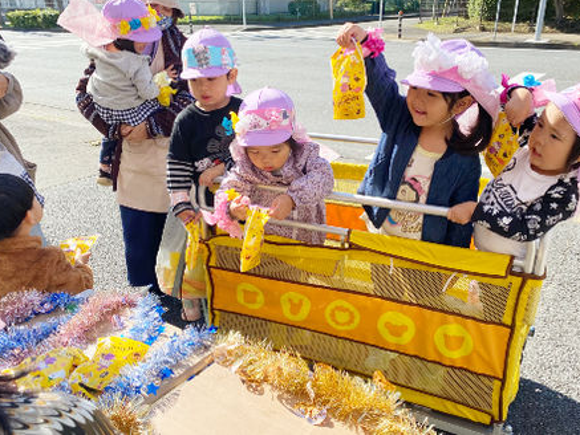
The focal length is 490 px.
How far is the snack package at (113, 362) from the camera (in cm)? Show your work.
Edge pixels: (71, 391), (134, 339)
Actual size ≈ 27.3 cm
Size in pixels = √((134 − 71)² + (391 − 339)²) = 82 px
Depth = focal length × actual size / size in pixels = 490 × 27.3 / 82 = 163.1 cm
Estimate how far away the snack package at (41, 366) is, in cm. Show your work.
Edge pixels: (15, 381), (87, 357)
Actual size ≈ 24.4 cm
Size in pixels = √((87 − 15)² + (381 − 357)²) = 76 px
Depth = focal length × actual size / size in pixels = 490 × 24.4 / 76 = 157.3 cm
